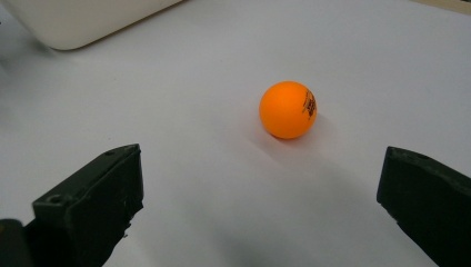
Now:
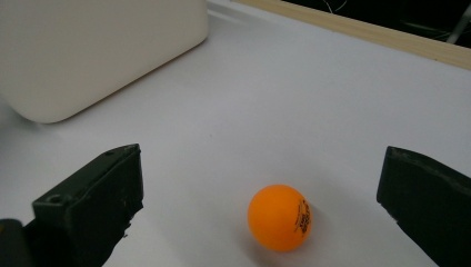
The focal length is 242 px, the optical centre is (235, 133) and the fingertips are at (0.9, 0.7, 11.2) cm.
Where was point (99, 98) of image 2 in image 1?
[112, 30]
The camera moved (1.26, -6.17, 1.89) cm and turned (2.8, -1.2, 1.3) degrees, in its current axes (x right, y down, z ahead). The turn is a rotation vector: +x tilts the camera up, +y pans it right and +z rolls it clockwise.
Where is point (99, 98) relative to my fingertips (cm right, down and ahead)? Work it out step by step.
Match in image 1: (112, 30)
Lens distortion: small
Corrected for the turn = (112, 30) rotated by (-2.8, 1.2, -1.3) degrees = (118, 47)
Shift in y = 47 - 98 = -51 px
Pixels from centre = 47 - 133 = -86 px
Depth = (focal length · move down - pixels from centre · move ahead) / shift = (242 · (-6.17) - (-86) · 1.89) / (-51) = (-1493.14 - (-162.54)) / (-51) = -1330.6 / (-51) = 26.1 cm
Right of the camera = (x - centre x) · depth / focal length = (99 - 235) · 26.1 / 242 = -14.7 cm
Down from the camera = (y - centre y) · depth / focal length = (98 - 133) · 26.1 / 242 = -3.8 cm
Offset = (right, down, depth) - fingertips = (-14.7, -3.8, 26.1) - (0.9, 0.7, 11.2) = (-15.6, -4.5, 14.9) cm
If I closed now, would that point be between the fingertips? no
